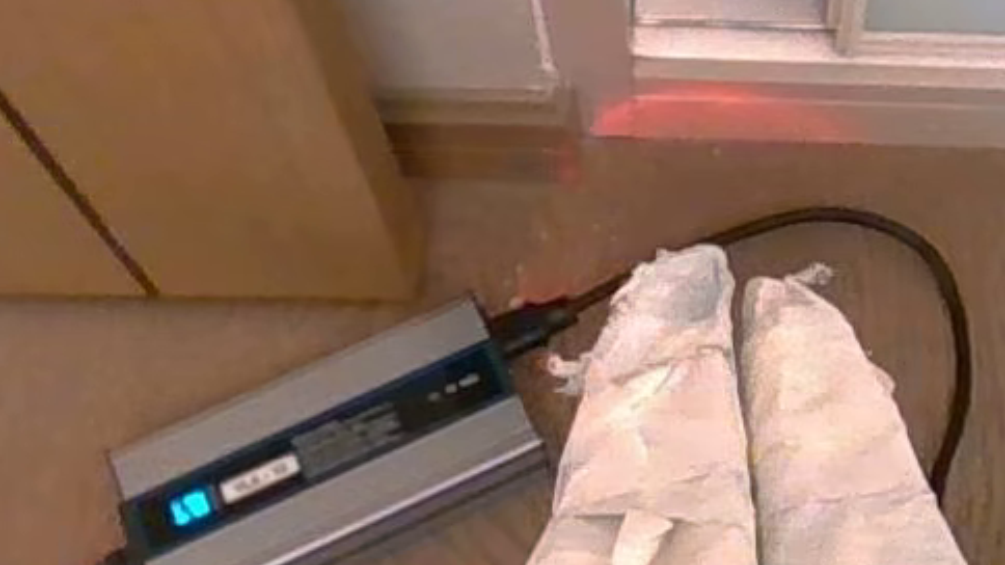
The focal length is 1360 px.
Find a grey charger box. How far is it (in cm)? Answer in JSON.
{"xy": [308, 470], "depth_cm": 74.8}
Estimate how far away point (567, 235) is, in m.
0.858
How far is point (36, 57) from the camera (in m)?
0.605
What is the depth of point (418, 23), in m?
0.768
